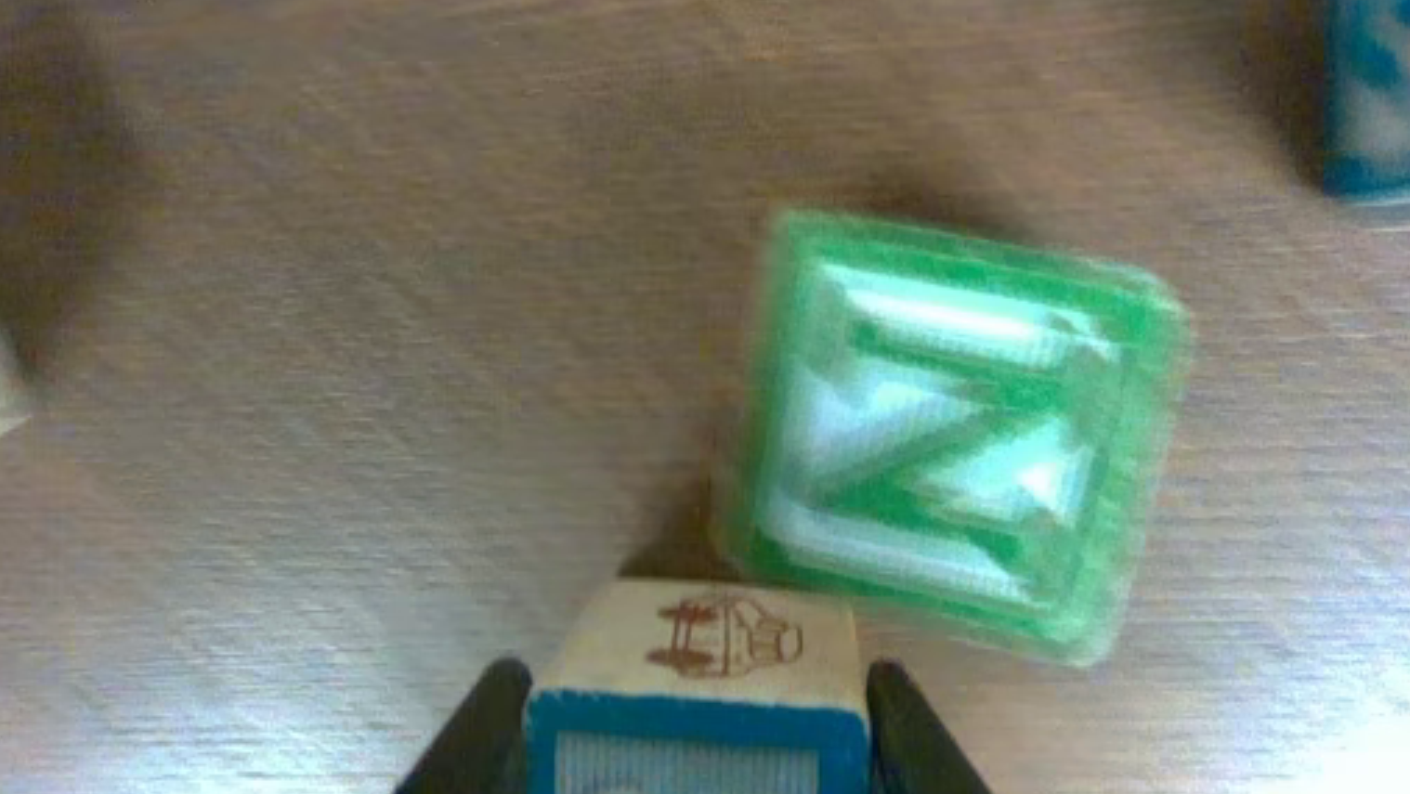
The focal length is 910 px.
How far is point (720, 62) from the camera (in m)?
0.102
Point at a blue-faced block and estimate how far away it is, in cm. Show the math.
Position in the image: (695, 709)
Edges: (528, 732), (868, 732)
Size in pixels = 868 − 528 = 340 px
Actual size ≈ 2.7 cm
Depth = focal length × actual size ÷ size in pixels = 910 × 2.7 ÷ 340 = 7.2 cm
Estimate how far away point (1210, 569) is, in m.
0.097
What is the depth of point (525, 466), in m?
0.111
